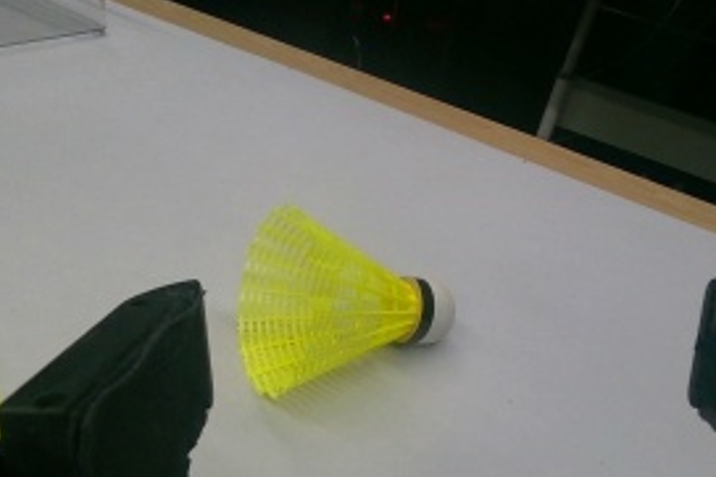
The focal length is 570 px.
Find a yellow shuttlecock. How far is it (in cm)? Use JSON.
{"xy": [304, 314], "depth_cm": 22.4}
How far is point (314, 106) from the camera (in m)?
0.405
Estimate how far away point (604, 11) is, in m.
1.547
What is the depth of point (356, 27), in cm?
179.3
